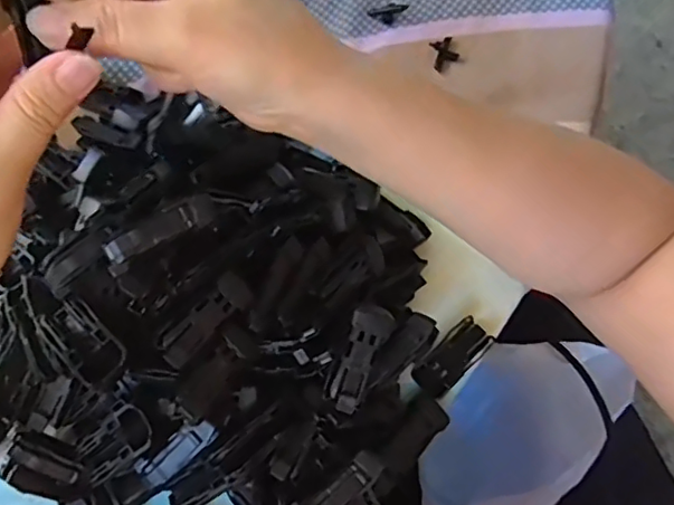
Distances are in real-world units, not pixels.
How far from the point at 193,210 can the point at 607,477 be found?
13.27 inches

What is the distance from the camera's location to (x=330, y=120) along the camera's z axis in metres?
0.249

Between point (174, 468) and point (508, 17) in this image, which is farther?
point (508, 17)

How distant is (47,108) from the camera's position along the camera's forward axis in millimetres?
205

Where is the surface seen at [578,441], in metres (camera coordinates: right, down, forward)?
(0.188, 0.149, 0.506)

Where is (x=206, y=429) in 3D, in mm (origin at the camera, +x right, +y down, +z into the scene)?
(-56, 75, 263)

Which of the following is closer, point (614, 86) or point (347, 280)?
point (347, 280)

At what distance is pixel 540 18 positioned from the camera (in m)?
0.431

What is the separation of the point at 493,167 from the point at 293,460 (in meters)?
0.160

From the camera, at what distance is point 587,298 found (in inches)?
13.04

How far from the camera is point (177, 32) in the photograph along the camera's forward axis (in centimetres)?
21.5

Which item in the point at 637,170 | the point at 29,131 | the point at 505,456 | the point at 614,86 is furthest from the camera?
the point at 614,86

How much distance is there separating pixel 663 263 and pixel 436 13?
21.8 cm

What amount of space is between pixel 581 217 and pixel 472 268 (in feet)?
0.222

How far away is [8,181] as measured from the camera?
20.1cm

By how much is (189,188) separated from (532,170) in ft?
0.541

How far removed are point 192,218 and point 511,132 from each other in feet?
0.481

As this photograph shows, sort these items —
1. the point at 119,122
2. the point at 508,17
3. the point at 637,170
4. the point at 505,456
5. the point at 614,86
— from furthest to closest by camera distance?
1. the point at 614,86
2. the point at 505,456
3. the point at 508,17
4. the point at 119,122
5. the point at 637,170

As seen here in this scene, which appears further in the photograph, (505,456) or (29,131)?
(505,456)

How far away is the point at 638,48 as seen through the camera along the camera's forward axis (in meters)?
1.425

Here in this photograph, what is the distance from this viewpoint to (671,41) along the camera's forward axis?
1452mm

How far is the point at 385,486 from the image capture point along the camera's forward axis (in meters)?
0.307

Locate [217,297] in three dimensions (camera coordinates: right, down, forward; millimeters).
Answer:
(-50, 19, 261)
